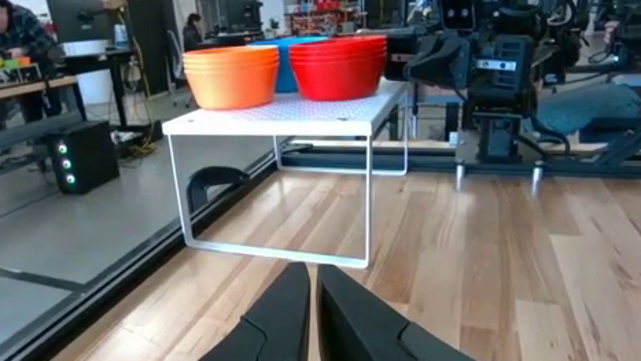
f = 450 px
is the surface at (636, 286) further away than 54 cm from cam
No.
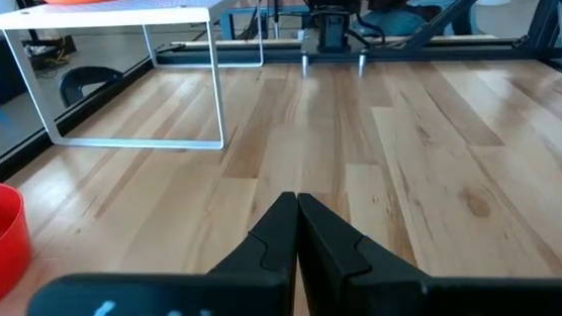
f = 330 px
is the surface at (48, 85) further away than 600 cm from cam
No.
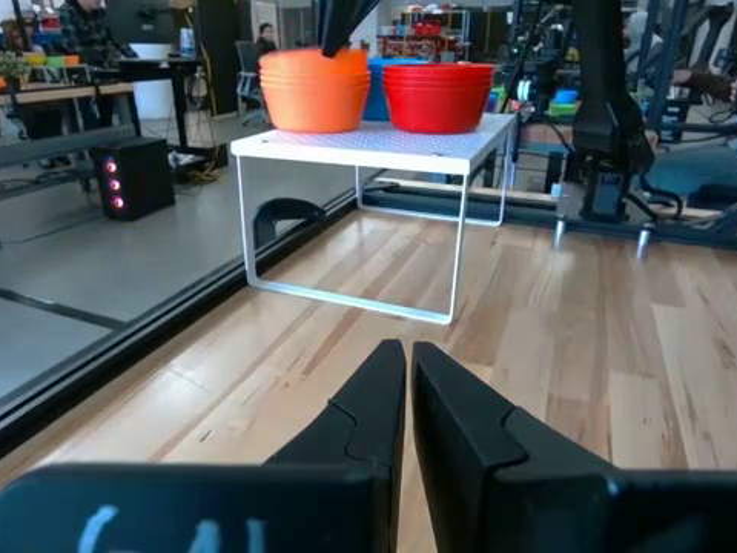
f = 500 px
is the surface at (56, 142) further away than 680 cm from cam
No.
